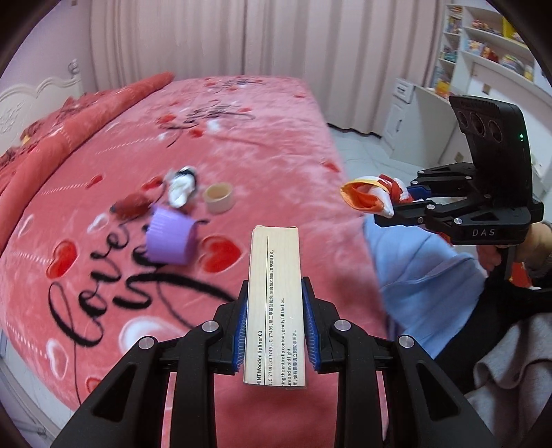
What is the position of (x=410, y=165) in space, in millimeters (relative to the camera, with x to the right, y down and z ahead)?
(1228, -645, 1540)

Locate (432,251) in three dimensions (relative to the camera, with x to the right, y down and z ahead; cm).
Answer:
(23.7, 2.2, 25.3)

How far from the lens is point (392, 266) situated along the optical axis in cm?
27.5

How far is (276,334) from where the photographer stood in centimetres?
8.9

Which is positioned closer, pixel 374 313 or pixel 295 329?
pixel 295 329

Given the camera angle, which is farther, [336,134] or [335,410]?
[336,134]

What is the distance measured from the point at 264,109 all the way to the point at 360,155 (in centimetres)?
115.8

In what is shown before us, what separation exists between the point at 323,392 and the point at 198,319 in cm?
14.6

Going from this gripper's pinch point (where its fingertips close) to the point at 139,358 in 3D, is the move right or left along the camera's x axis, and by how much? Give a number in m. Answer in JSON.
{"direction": "left", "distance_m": 0.048}

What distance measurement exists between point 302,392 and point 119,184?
479 mm

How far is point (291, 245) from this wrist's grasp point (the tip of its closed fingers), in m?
0.03

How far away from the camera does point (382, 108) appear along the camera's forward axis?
60.75 inches

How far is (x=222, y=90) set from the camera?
83.2 cm

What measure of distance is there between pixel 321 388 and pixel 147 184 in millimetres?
422

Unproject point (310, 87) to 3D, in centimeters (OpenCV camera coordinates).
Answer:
(31.8, -129.6, 149.0)

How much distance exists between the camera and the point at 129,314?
0.634ft

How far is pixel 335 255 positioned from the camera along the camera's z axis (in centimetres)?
26.4

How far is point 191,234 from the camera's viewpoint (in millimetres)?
234

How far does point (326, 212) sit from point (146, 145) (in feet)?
1.61

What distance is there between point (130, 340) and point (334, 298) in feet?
0.77

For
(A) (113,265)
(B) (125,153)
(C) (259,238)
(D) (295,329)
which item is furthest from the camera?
(B) (125,153)

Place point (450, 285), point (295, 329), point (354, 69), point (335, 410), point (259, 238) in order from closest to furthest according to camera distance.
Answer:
point (295, 329) → point (259, 238) → point (335, 410) → point (450, 285) → point (354, 69)

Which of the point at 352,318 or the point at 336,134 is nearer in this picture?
the point at 352,318

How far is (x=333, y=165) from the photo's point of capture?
42.7 centimetres

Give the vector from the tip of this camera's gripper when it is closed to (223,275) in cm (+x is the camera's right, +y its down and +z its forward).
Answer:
(-5.8, 1.0, 10.6)

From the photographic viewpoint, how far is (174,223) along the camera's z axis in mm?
220

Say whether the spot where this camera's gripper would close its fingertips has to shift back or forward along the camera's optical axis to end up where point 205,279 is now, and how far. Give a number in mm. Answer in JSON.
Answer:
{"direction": "forward", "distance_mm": 104}
